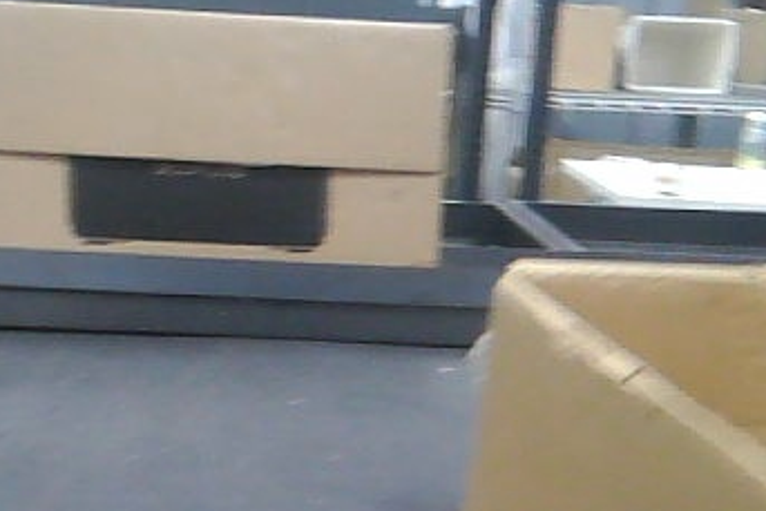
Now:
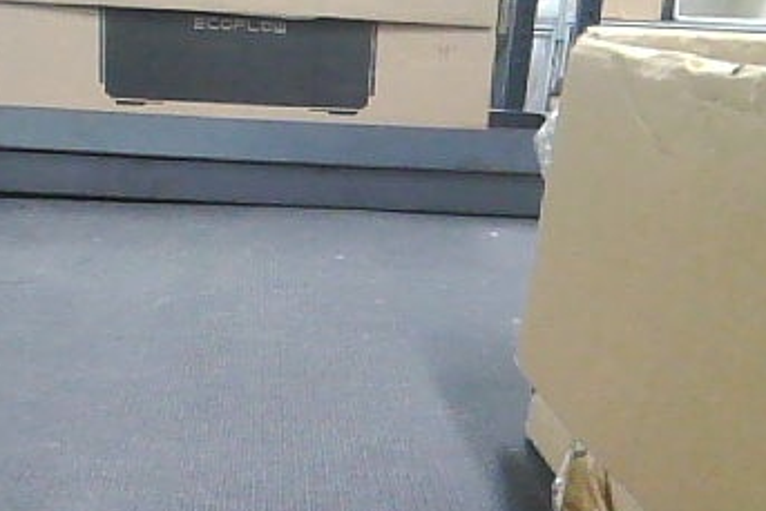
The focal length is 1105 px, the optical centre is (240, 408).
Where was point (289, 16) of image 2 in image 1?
[245, 164]
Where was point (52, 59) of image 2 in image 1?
[20, 201]
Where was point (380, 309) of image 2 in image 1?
[336, 464]
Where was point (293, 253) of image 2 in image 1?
[254, 396]
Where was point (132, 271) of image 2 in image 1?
[100, 421]
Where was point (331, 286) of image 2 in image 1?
[290, 437]
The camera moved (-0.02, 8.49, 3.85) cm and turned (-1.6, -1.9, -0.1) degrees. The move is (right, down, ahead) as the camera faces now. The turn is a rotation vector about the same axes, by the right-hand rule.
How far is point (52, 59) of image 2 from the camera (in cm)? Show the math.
In image 1: (20, 201)
Lens distortion: small
With the camera's turn undone = (20, 201) rotated by (1.6, 1.9, 0.1) degrees = (57, 170)
Disparity in y = 170 - 59 = 111 px
Pixels from centre = 170 - 408 = -238 px
Depth = (focal length * move down - pixels from centre * move ahead) / disparity = (1105 * 8.49 - (-238) * 3.85) / 111 = (9381.45 - (-916.3)) / 111 = 10297.75 / 111 = 92.8 cm
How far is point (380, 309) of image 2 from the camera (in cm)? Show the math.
In image 1: (336, 464)
Lens distortion: small
With the camera's turn undone = (336, 464) rotated by (1.6, 1.9, 0.1) degrees = (373, 433)
Disparity in y = 433 - 309 = 124 px
Pixels from centre = 433 - 408 = 25 px
Depth = (focal length * move down - pixels from centre * move ahead) / disparity = (1105 * 8.49 - 25 * 3.85) / 124 = (9381.45 - 96.25) / 124 = 9285.2 / 124 = 74.9 cm
